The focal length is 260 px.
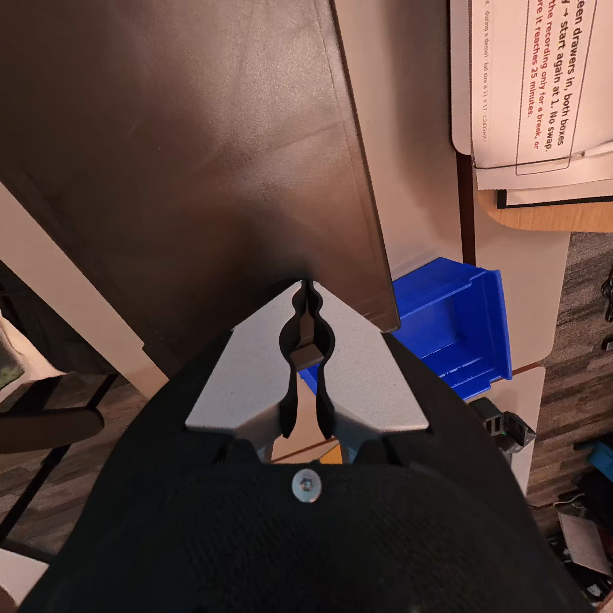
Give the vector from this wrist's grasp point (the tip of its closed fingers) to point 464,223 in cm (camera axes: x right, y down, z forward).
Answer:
(23.4, -10.8, 22.7)

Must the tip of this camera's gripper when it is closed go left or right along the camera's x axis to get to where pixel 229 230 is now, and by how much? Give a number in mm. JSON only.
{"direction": "left", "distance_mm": 40}

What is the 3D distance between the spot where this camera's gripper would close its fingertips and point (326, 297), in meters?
0.039

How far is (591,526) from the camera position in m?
2.602

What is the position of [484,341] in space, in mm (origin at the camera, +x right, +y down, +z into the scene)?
(281, 55, 407)

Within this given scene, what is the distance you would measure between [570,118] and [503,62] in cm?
6.5

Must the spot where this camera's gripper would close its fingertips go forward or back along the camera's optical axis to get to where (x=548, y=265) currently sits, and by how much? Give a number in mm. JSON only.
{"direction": "forward", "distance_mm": 282}

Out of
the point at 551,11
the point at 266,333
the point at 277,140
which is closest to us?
the point at 266,333

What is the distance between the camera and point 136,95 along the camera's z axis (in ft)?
0.341

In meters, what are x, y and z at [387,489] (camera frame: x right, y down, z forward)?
(0.015, 0.035, 0.049)

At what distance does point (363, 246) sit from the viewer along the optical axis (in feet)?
0.490

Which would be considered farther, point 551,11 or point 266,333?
point 551,11

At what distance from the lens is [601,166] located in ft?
0.640

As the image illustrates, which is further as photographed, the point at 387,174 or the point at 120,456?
the point at 387,174

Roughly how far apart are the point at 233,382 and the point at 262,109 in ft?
0.375

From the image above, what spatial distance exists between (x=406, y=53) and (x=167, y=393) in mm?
391

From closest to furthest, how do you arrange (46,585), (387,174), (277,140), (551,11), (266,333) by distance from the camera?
(46,585) → (266,333) → (277,140) → (551,11) → (387,174)

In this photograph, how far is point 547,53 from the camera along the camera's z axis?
0.594ft

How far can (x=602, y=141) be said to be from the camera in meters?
0.188

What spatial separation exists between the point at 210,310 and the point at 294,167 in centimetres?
9.1

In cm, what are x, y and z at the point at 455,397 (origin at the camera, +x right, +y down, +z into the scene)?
(4.1, 2.5, 7.2)

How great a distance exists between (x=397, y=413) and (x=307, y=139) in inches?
4.76

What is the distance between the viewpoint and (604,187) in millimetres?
201

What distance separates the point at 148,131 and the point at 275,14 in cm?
6.8

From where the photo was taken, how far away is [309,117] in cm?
11.6

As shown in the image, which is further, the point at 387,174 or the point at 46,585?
the point at 387,174

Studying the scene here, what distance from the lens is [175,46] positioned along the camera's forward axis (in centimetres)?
9.9
